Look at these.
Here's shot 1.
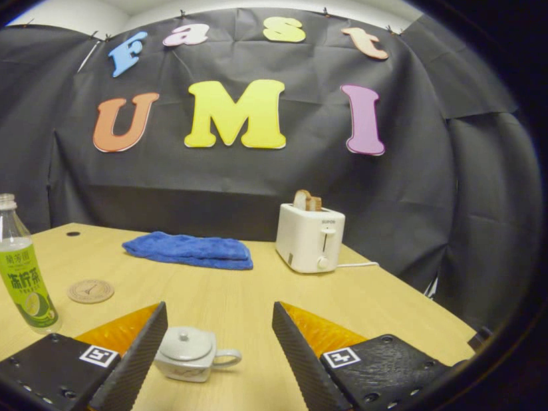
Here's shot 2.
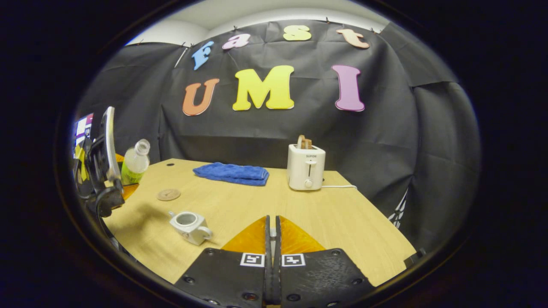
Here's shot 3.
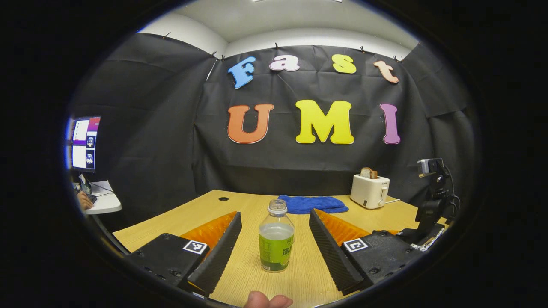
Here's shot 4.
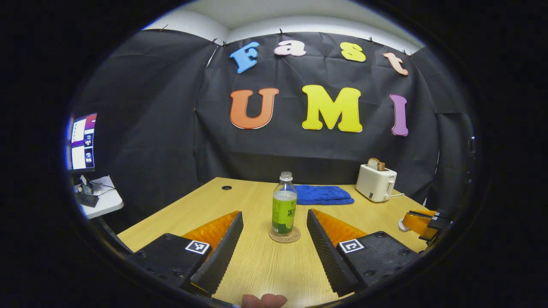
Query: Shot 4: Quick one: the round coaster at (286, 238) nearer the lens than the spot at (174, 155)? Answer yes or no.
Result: Yes
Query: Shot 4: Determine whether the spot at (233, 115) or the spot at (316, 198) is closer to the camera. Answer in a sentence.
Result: That's the spot at (316, 198).
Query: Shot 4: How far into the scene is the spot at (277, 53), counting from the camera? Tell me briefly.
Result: 63.0 centimetres from the camera.
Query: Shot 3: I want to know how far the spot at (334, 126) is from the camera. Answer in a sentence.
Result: It's roughly 66.4 centimetres from the lens.
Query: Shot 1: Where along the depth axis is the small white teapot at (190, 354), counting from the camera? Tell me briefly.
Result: Looks like 13.1 centimetres.
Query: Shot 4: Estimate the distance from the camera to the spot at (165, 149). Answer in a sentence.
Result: I'd say 58.2 centimetres.
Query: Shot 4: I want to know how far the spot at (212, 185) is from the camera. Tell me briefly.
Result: 61.0 centimetres.
